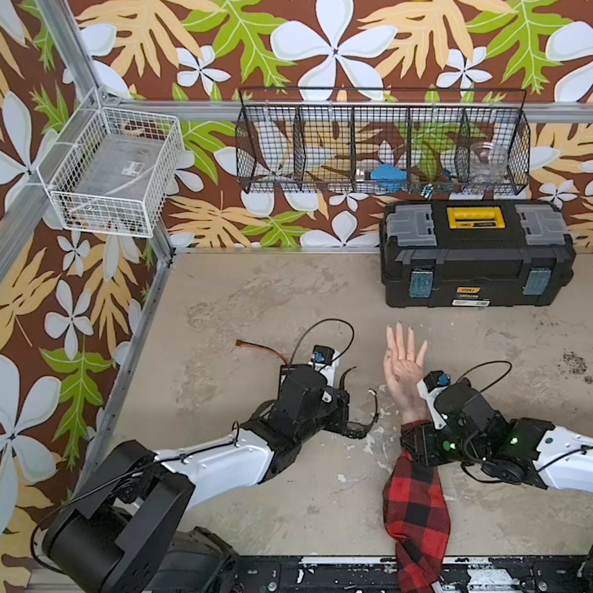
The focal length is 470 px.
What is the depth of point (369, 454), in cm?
89.8
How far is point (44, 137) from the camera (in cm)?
80.3
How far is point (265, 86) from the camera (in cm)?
92.5
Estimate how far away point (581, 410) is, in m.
0.96
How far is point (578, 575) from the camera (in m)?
0.76
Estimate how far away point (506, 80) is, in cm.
91.5
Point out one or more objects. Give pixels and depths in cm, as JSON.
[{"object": "black wire basket", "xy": [326, 142], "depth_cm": 99.6}, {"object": "black deli toolbox", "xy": [437, 252], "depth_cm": 98.6}]
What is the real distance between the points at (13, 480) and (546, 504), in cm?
87.7
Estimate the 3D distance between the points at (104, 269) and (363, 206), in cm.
59.5
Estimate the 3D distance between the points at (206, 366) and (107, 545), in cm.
60.0
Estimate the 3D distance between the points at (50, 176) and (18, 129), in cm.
8.0
